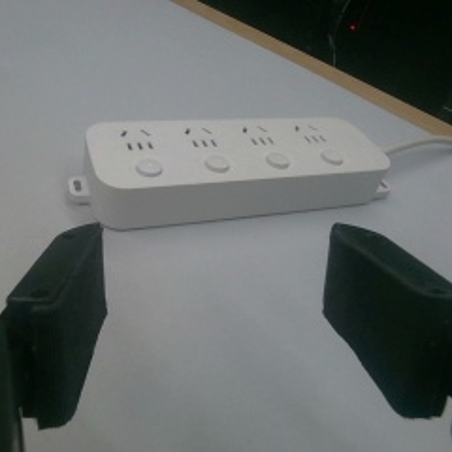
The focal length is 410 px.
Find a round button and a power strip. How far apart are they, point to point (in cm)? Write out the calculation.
Round button: at (147, 166), depth ≈ 22.9 cm
Power strip: at (176, 172), depth ≈ 23.1 cm
Offset in the image plane ≈ 1.6 cm
Depth offset = 23.1 - 22.9 = 0.2 cm
Distance = √(offset in the image plane² + depth offset²) = √(1.6² + 0.2²) = 1.6 cm
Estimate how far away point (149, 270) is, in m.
0.22
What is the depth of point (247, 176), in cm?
23.9
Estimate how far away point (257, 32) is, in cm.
51.9
